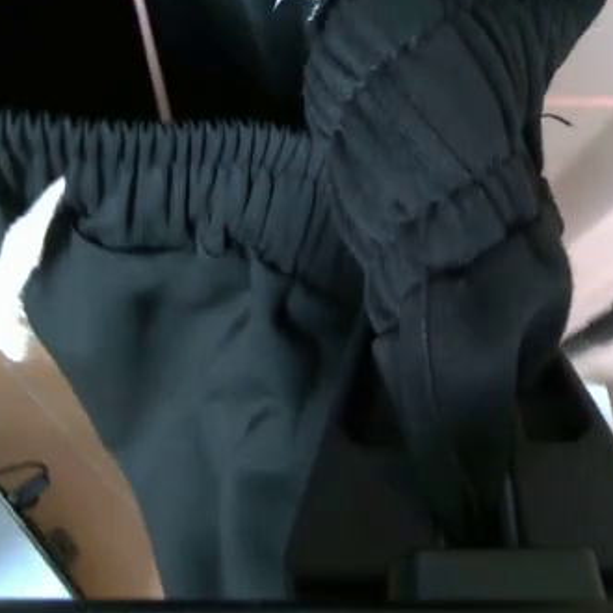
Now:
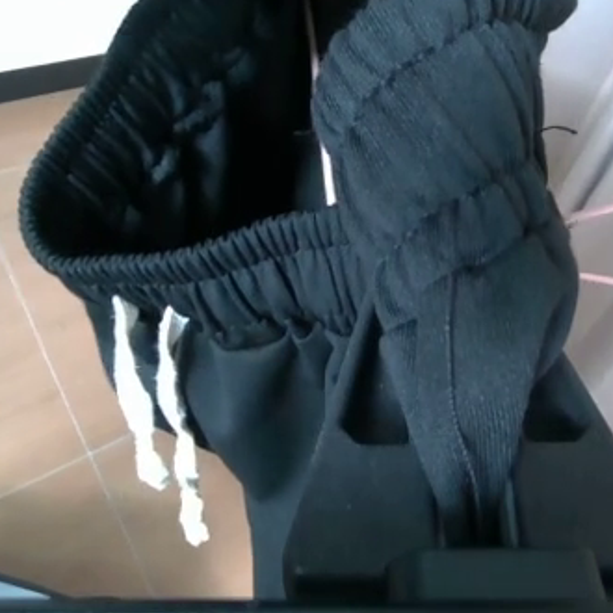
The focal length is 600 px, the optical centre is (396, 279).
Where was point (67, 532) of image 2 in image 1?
out of view
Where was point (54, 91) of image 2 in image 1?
out of view
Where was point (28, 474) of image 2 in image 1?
out of view
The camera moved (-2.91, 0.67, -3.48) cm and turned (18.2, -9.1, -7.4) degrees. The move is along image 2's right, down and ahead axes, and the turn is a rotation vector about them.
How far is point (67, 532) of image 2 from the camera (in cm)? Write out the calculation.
Match in image 1: out of view, so can't triangulate
Depth ≈ 103.4 cm
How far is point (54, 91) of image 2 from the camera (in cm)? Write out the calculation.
Match in image 1: out of view, so can't triangulate
Depth ≈ 163.1 cm
